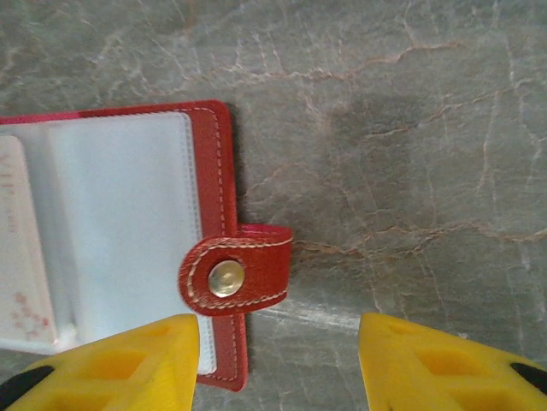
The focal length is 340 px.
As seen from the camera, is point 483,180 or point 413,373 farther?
point 483,180

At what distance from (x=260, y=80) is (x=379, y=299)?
0.079m

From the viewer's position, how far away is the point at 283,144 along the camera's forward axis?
0.349ft

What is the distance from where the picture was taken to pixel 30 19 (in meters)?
0.123

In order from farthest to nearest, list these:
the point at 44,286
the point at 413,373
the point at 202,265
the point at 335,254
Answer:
1. the point at 44,286
2. the point at 335,254
3. the point at 202,265
4. the point at 413,373

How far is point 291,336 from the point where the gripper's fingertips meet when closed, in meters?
0.029

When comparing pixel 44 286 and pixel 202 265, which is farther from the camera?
pixel 44 286

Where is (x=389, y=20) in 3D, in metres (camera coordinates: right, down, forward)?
(0.031, -0.050, 0.092)

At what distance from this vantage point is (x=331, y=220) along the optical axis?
0.107 m

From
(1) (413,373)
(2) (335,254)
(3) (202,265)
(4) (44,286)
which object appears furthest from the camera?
(4) (44,286)

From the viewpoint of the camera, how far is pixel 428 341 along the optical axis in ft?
0.236

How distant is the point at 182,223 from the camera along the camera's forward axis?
11.7 centimetres

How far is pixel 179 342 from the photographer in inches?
3.01

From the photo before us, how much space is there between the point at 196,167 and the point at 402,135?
0.065 meters

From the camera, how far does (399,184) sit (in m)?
0.099

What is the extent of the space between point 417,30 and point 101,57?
0.105 metres

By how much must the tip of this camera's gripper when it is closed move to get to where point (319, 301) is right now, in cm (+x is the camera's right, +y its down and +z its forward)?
(1.4, -0.1, 2.0)

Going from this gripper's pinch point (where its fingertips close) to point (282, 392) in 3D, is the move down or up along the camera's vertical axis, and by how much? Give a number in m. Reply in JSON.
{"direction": "down", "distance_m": 0.036}

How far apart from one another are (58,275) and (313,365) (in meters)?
0.109

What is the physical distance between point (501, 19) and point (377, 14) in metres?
0.031

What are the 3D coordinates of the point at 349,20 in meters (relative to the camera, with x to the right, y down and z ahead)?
(0.021, -0.052, 0.094)

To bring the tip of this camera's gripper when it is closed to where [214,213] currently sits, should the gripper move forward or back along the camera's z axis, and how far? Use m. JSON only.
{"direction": "forward", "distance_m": 0.018}

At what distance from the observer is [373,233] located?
0.342 ft

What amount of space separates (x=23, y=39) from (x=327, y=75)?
0.384 ft

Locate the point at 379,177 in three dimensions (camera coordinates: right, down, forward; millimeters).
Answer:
(31, -8, 100)

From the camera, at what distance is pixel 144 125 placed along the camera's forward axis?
0.370 feet

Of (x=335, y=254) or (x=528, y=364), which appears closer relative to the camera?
(x=528, y=364)
